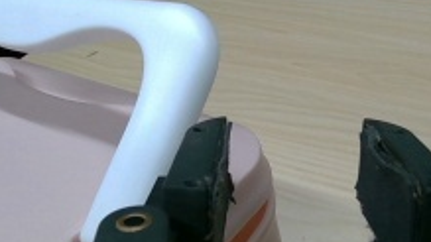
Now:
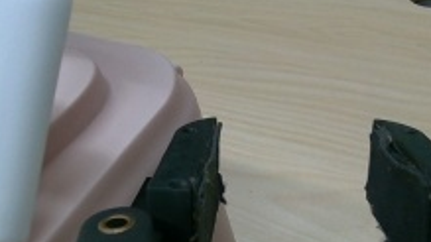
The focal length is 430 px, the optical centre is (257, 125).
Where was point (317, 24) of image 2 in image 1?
[365, 69]
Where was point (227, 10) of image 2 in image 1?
[277, 54]
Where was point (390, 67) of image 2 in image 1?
out of view
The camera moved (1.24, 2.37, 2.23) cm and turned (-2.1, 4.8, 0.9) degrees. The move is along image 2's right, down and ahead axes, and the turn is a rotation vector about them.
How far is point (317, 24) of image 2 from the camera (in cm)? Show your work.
Match in image 1: (365, 69)
Lens distortion: small
With the camera's turn undone = (365, 69) rotated by (2.1, -4.8, -0.9) degrees = (327, 53)
Shift in y = 53 - 24 = 29 px
Pixels from centre = 53 - 125 = -72 px
Depth = (focal length · move down - pixels from centre · move ahead) / shift = (430 · 2.37 - (-72) · 2.23) / 29 = (1019.1 - (-160.56)) / 29 = 1179.66 / 29 = 40.7 cm
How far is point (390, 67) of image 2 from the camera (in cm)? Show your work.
Match in image 1: out of view, so can't triangulate
Estimated depth ≈ 34.9 cm
